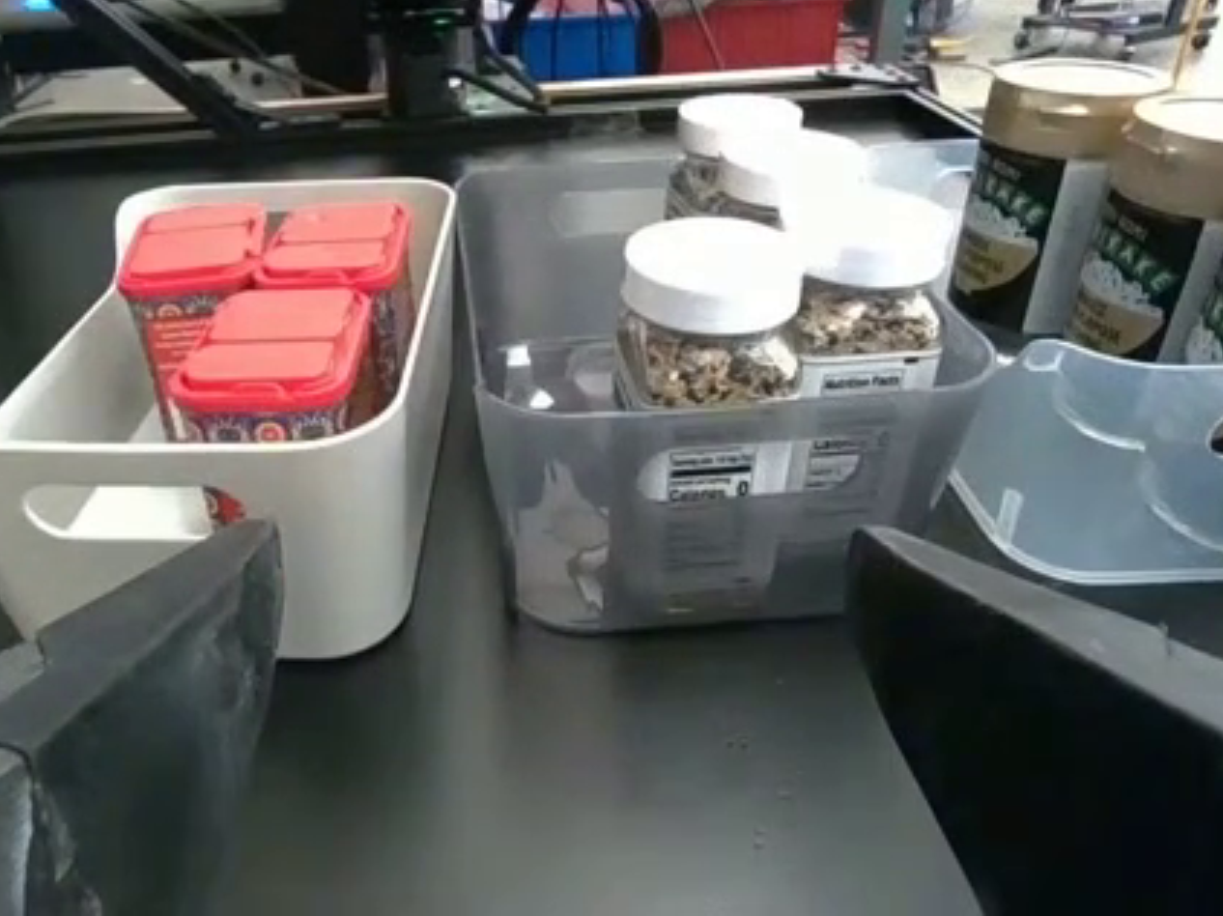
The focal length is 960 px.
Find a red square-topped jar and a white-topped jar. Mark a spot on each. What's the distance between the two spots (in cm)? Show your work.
Red square-topped jar: pixel (270, 384), depth: about 25.3 cm
White-topped jar: pixel (714, 268), depth: about 23.2 cm
Gap in the image plane: about 11.6 cm
Depth gap = 25.3 - 23.2 = 2.1 cm
Straight-line distance = sqrt(gap in the image plane^2 + depth gap^2) = sqrt(11.6^2 + 2.1^2) = 11.8 cm
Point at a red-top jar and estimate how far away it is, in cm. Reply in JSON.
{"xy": [340, 244], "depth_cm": 33.6}
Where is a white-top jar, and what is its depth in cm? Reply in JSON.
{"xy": [783, 172], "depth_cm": 29.3}
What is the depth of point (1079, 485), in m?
0.273
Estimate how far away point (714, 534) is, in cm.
26.6
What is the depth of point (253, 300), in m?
0.286
